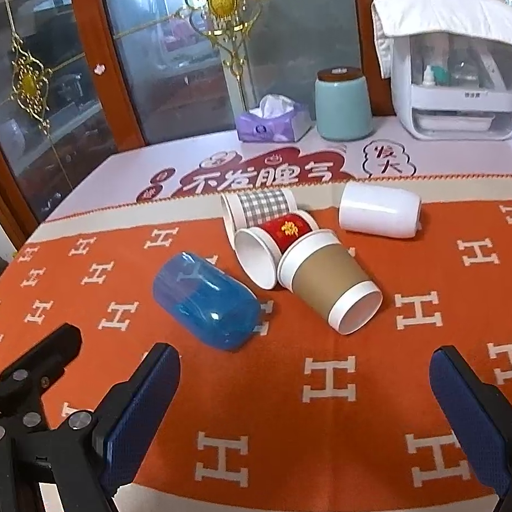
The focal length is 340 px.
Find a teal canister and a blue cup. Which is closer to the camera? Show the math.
Teal canister: pixel (343, 116), depth ≈ 61.3 cm
Blue cup: pixel (196, 293), depth ≈ 32.1 cm
Comparison: 32.1 < 61.3
Answer: blue cup
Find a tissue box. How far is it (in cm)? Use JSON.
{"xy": [254, 128], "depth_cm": 67.8}
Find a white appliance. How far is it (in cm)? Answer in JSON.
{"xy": [450, 51], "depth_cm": 50.8}
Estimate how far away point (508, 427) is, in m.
0.067
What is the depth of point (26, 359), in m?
0.104
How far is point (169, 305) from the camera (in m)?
0.333
